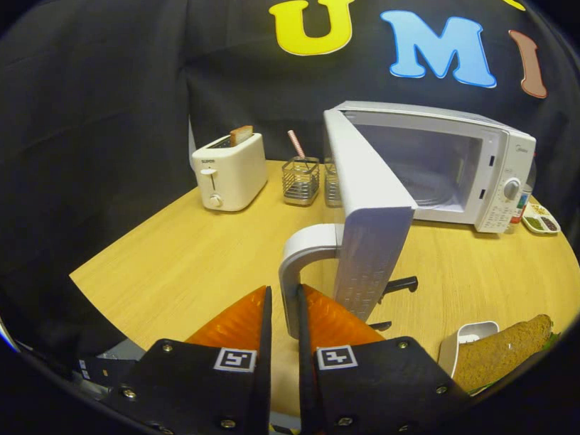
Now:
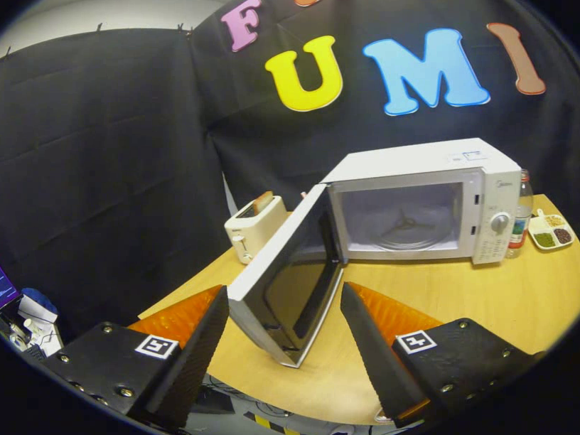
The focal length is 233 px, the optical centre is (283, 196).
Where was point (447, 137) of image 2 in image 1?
[448, 107]
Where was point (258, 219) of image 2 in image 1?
[236, 151]
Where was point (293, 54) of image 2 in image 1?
[304, 3]
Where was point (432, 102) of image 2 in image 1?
[440, 73]
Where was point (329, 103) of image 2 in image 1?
[332, 51]
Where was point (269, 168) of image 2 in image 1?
[244, 109]
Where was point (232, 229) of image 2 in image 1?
[202, 160]
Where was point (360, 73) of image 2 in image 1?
[372, 32]
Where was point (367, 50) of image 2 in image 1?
[385, 15]
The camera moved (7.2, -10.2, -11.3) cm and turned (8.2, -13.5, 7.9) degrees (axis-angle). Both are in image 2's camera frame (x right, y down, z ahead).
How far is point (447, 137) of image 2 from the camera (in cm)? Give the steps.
Match in image 1: (448, 107)
Lens distortion: too large to triangulate
Depth: about 57.3 cm
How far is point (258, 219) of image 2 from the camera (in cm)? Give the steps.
Match in image 1: (236, 151)
Lens distortion: too large to triangulate
Depth: about 63.7 cm
